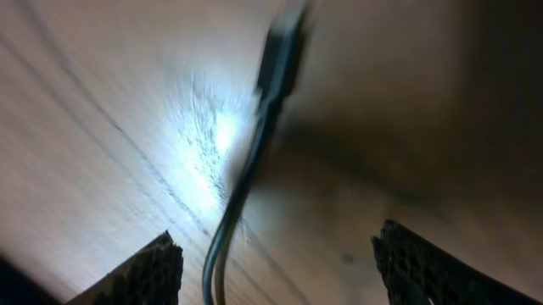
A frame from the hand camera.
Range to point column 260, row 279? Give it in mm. 132 millimeters.
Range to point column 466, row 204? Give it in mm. 100 millimeters.
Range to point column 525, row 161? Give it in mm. 91 millimeters.
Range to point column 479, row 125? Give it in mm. 90 millimeters.
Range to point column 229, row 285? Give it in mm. 137 millimeters.
